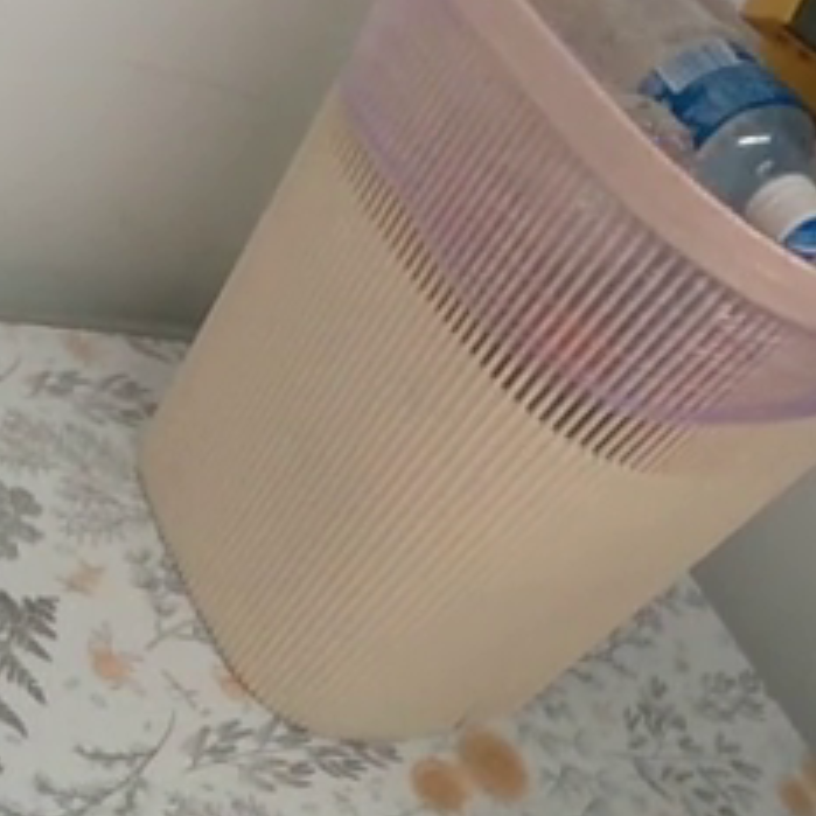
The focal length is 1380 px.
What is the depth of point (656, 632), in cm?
81.5
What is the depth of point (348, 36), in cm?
70.7
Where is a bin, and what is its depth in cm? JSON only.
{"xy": [502, 365], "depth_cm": 47.3}
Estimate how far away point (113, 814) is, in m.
0.51
